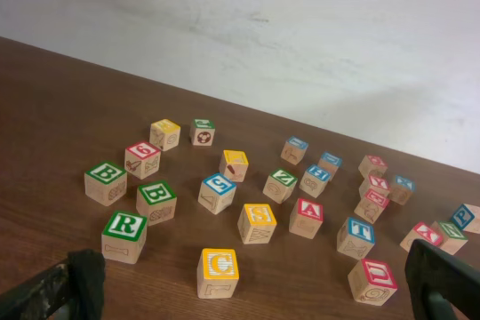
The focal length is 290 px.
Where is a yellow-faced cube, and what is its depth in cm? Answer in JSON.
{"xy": [217, 268], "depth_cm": 24.0}
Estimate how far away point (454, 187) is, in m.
0.553
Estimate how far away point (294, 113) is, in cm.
60.9
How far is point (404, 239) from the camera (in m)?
0.368
